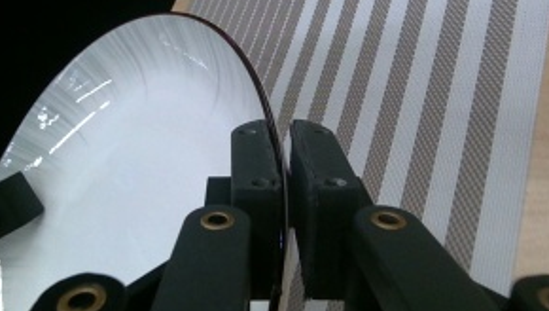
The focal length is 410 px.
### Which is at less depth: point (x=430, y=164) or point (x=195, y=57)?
point (x=195, y=57)

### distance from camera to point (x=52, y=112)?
7.8 inches

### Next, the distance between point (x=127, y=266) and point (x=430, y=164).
5.7 inches

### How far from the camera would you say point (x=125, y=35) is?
7.2 inches

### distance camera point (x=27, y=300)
7.2 inches

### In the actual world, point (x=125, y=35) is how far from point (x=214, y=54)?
2.1 inches

